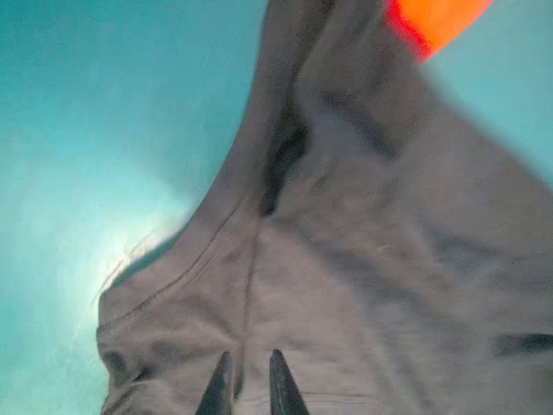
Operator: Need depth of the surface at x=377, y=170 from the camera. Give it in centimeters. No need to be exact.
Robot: 15 cm
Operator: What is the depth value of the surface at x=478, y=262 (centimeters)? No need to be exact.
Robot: 18 cm
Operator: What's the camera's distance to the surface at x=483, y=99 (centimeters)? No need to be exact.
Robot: 15 cm
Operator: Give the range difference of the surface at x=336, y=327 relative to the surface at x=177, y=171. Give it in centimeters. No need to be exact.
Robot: 4 cm
